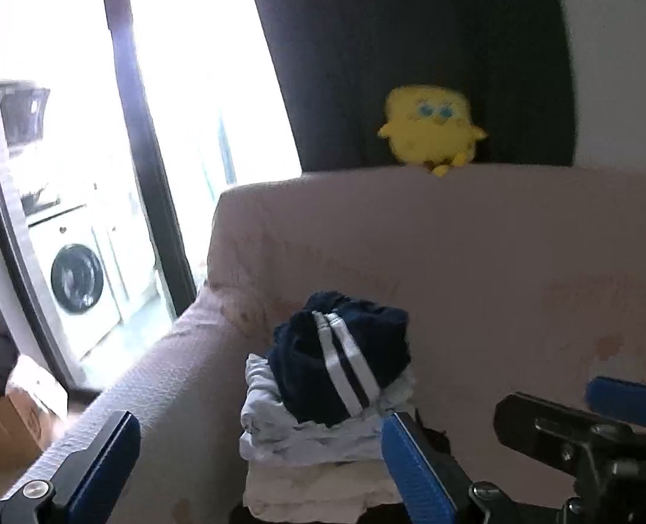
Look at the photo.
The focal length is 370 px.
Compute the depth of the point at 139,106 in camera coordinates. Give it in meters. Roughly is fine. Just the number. 0.81
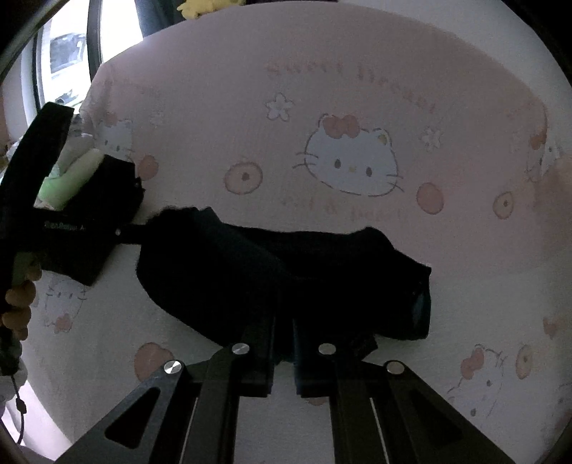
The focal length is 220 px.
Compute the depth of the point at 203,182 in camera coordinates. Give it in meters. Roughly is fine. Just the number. 0.34
